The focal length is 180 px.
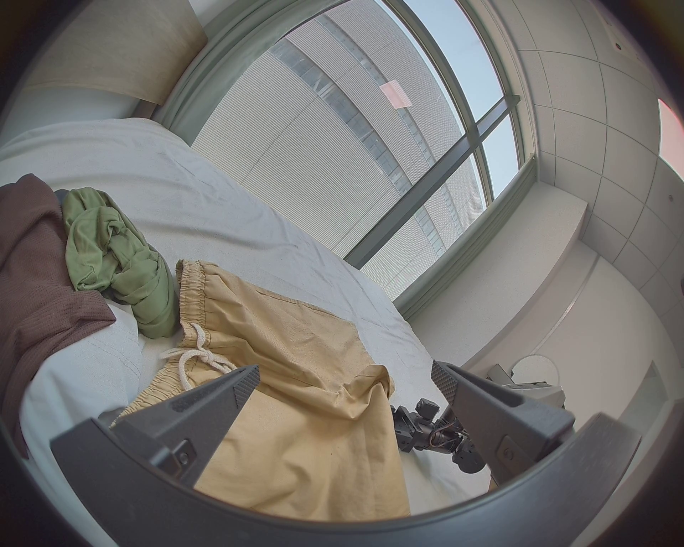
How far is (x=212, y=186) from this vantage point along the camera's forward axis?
518 mm

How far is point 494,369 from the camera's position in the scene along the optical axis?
1520mm

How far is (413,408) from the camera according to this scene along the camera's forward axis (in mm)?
414

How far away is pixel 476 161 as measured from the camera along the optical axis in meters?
1.050

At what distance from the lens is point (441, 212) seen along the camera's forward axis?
1410 millimetres

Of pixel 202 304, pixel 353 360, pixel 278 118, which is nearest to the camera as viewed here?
pixel 202 304

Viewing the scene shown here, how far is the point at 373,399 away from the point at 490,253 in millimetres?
2205

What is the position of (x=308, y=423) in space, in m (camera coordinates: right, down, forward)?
(-0.044, 0.191, 0.194)

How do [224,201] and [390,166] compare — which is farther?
[390,166]

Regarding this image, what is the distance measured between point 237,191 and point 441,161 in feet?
4.224

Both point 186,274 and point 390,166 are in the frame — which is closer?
point 186,274

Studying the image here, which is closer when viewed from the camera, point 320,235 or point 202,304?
point 202,304

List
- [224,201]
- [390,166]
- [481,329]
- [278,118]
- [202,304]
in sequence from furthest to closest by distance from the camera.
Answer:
[481,329] → [390,166] → [278,118] → [224,201] → [202,304]

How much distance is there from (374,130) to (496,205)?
1.345 meters

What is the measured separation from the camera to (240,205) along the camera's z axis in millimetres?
599

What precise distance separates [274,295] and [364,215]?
1.096m

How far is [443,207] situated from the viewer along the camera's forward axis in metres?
1.384

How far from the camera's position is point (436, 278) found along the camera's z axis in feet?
5.779

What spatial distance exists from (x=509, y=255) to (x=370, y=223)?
5.455 feet

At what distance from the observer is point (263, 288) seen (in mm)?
363

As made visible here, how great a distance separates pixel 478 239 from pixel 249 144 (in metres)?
2.133

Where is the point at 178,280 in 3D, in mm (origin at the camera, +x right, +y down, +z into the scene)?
(-208, 8, 184)

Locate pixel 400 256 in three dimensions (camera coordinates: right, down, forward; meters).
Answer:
(0.519, -0.157, 1.599)
